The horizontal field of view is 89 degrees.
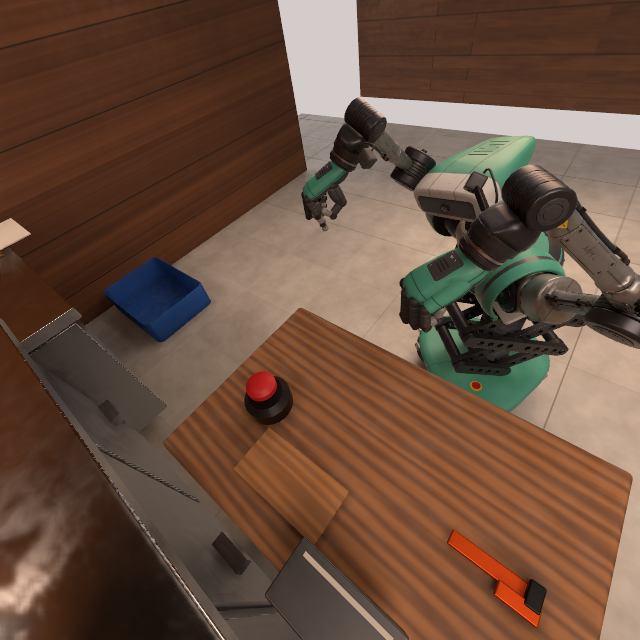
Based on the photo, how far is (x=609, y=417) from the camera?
142.9 centimetres

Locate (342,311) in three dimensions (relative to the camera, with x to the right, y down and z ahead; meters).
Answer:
(0.145, -0.055, 2.070)

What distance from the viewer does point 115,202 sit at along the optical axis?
7.148 feet

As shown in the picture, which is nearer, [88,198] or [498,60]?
[88,198]

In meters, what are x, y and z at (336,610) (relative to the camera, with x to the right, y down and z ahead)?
(0.020, 0.349, 0.387)

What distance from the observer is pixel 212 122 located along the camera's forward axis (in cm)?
247.6

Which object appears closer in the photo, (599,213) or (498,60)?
(599,213)

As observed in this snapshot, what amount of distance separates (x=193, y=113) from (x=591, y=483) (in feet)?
9.454

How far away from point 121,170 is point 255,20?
1538 millimetres

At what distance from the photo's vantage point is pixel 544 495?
0.569 meters

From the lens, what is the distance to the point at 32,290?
1217 millimetres

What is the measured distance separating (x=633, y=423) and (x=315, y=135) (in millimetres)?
4132

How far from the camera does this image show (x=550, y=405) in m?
1.500

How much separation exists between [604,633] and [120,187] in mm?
3144

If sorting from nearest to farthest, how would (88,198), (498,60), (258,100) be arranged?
(88,198) → (258,100) → (498,60)

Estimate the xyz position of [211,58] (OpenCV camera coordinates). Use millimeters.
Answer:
(-771, -1858, 2289)

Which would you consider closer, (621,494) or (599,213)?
(621,494)

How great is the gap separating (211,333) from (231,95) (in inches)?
73.96

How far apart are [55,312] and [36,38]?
5.129 feet

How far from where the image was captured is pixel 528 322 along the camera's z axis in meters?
1.814

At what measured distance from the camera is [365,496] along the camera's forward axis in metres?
0.608

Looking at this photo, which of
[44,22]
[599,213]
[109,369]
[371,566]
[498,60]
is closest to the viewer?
[371,566]

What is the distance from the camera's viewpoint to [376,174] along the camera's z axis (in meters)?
3.193
